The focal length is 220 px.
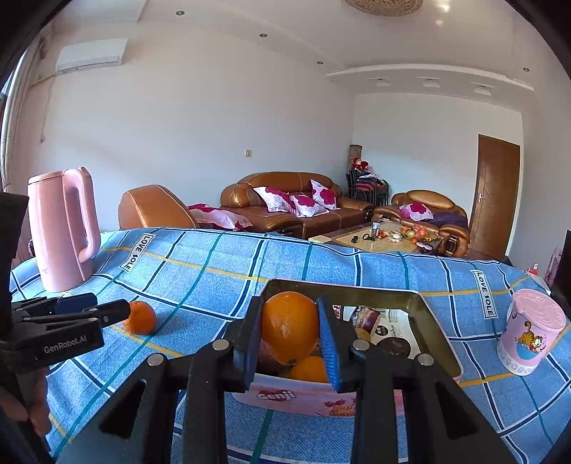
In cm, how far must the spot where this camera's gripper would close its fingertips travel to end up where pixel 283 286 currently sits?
14.8

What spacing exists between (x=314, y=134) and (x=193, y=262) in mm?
3603

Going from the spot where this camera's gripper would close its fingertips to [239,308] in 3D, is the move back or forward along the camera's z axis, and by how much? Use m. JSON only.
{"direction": "forward", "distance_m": 0.153}

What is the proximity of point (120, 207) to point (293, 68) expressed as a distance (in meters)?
3.123

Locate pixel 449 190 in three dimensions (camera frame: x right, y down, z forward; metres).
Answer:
(2.908, -1.002, 3.074)

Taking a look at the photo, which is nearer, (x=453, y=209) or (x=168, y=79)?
(x=168, y=79)

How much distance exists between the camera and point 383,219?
282.2 cm

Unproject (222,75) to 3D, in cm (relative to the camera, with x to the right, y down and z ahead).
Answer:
(-79.4, -206.4, 198.3)

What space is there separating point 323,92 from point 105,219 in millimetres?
3846

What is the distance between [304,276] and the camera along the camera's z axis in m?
0.314

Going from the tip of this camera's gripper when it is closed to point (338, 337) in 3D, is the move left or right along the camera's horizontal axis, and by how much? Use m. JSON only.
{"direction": "right", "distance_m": 0.020}

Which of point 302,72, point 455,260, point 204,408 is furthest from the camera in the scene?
point 302,72

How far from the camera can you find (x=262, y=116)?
2.583 metres

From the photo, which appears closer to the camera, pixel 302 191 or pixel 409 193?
pixel 302 191

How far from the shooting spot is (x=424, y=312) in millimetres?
214

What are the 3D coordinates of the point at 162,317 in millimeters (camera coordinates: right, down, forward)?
(-164, 94, 242)

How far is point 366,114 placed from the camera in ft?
12.420

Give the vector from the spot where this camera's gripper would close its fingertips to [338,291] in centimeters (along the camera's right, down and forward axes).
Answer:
(6.3, 2.2, 13.9)

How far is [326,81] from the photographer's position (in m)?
3.162

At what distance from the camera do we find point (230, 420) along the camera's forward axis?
131 millimetres

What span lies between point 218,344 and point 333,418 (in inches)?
5.47

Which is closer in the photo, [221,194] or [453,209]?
[221,194]

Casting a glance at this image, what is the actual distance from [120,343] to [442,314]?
426 mm

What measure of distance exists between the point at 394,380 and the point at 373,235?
5.704 ft

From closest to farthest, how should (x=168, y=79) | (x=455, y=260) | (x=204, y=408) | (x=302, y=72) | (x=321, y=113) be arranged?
(x=204, y=408), (x=455, y=260), (x=168, y=79), (x=302, y=72), (x=321, y=113)

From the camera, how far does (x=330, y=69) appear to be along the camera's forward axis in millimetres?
2898

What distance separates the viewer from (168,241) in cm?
36.7
